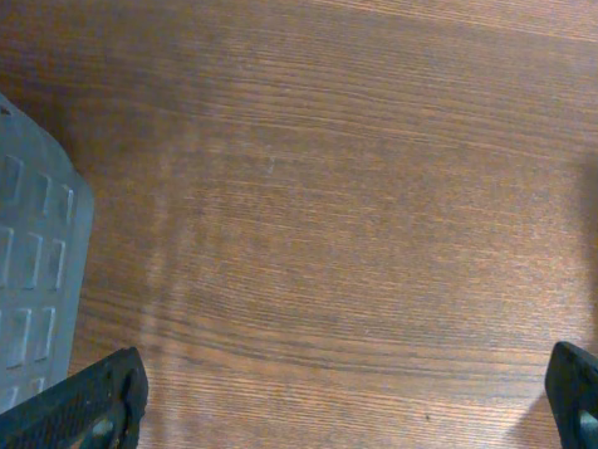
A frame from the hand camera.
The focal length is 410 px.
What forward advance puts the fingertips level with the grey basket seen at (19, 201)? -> 113 mm or so.
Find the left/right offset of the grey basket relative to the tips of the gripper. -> It comes to 163 mm left.
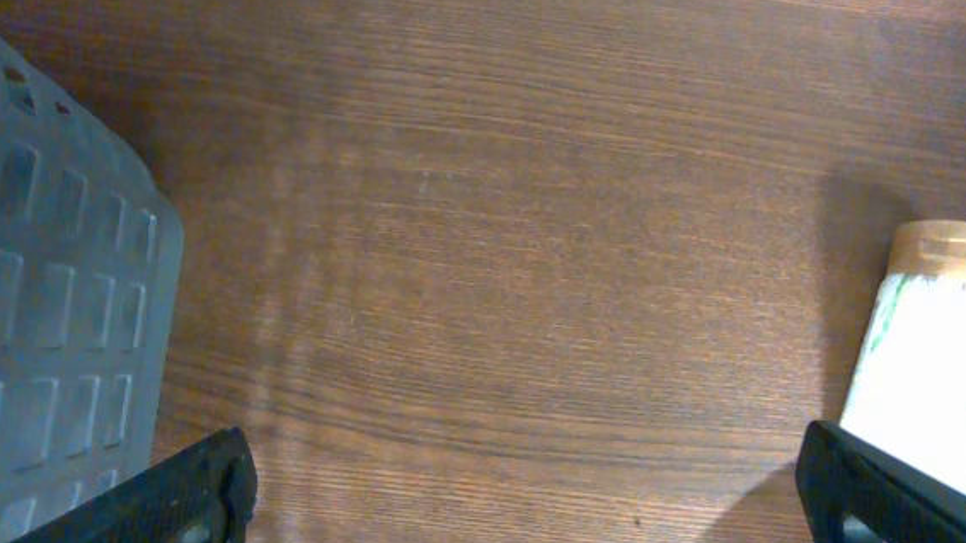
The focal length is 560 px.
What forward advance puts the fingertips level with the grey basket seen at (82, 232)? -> 112 mm or so.
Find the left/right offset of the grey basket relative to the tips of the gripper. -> It comes to 163 mm left.
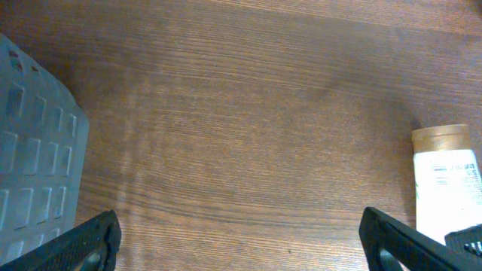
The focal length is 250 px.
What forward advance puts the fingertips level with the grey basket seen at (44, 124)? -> 112 mm or so.
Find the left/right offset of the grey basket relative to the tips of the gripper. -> It comes to 163 mm left.
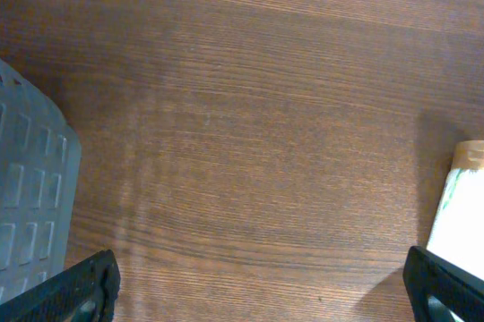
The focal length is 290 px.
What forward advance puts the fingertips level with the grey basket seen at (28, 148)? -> 112 mm or so.
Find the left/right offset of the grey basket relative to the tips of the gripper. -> It comes to 163 mm left.
